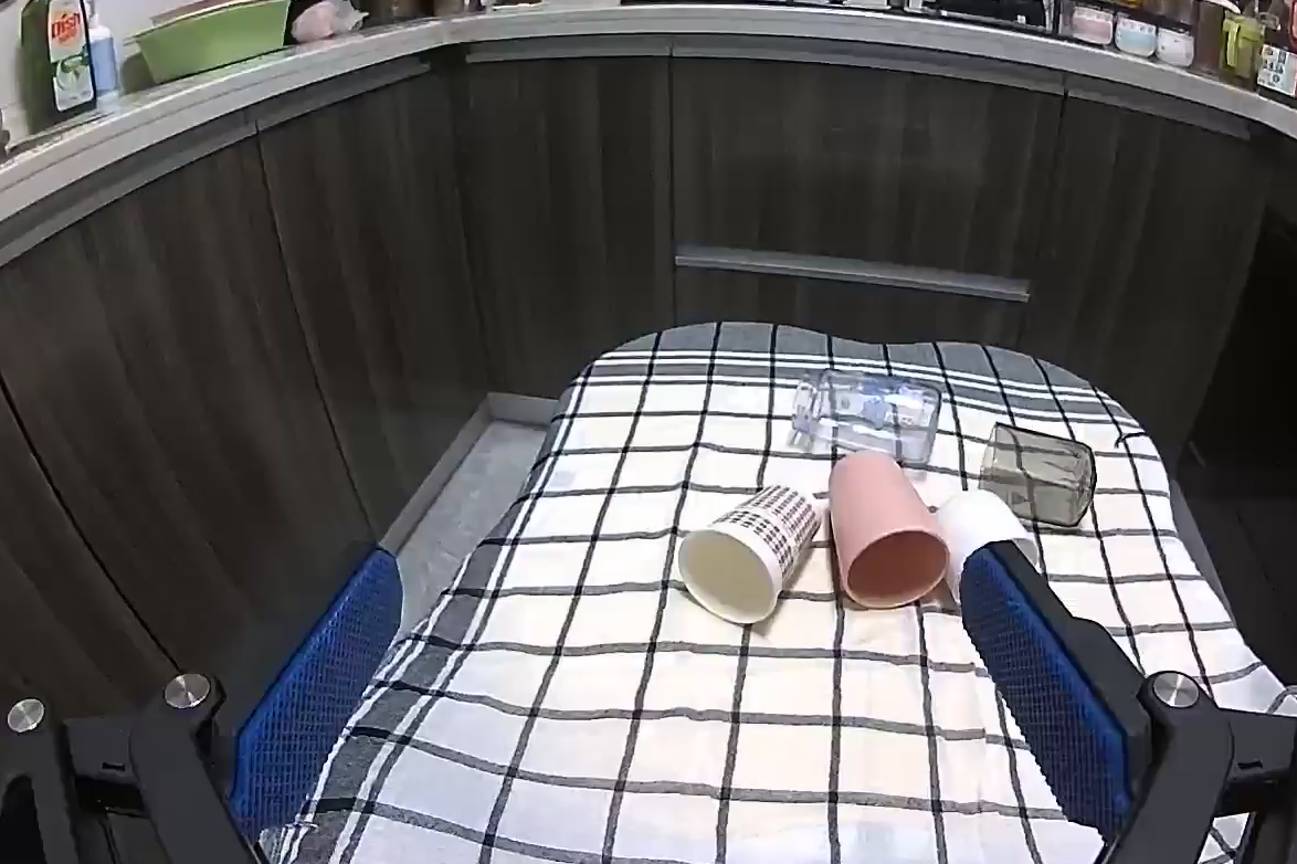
Taking min over x of the image's centre point and the pink cup at (885, 530), which would be picked, the object or the centre? the centre
The plain white cup at (977, 519) would vanish from the frame earliest under a pan in which direction, left or right? left
In a mirror-image copy of the picture, is the plain white cup at (977, 519) farther right than the patterned white cup at (750, 547)? no
Which way should the pink cup at (885, 530) slide to get closer to the centre of the photo, right or left? left
